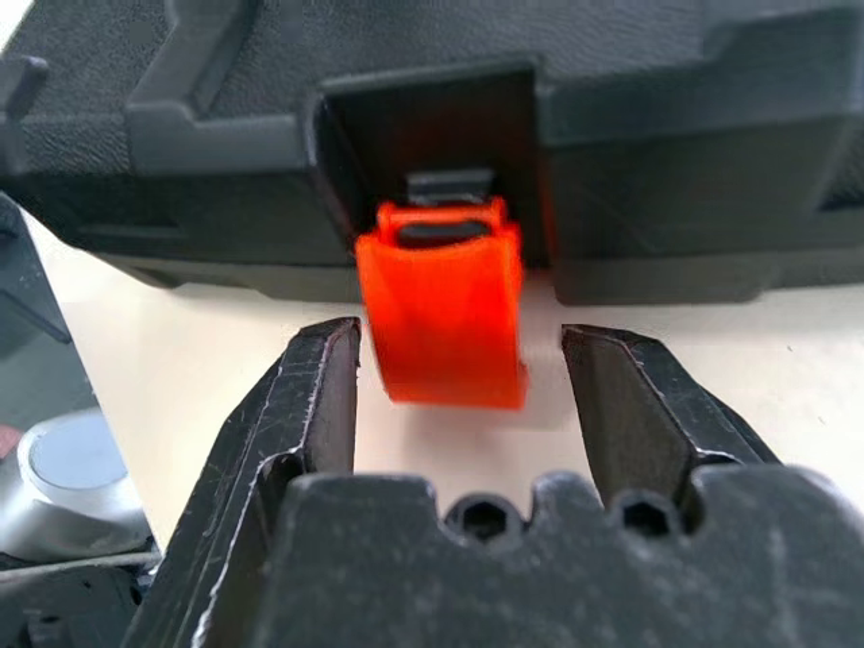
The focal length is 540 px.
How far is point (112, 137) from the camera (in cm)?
10.3
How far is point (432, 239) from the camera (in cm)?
9.5
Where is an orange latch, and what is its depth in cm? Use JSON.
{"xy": [439, 269], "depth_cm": 9.1}
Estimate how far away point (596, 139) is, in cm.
7.5
